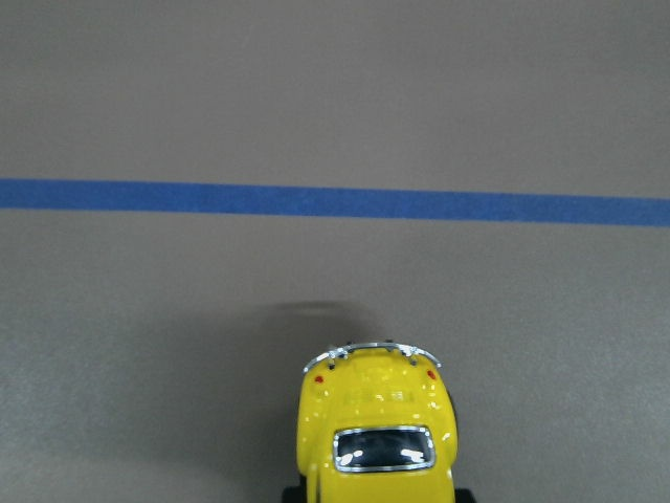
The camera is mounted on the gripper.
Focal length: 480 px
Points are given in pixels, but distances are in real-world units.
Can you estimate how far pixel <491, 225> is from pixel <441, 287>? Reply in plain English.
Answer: I'd say 3 cm.
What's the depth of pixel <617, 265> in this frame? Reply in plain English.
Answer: That's 20 cm.
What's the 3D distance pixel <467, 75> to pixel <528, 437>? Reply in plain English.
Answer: Around 16 cm.
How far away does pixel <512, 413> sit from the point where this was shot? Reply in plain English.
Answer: About 18 cm.
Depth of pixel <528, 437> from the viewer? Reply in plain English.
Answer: Close to 18 cm.
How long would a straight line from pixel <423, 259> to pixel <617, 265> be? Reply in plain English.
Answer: Approximately 8 cm.
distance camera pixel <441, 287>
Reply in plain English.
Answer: It's 19 cm away.
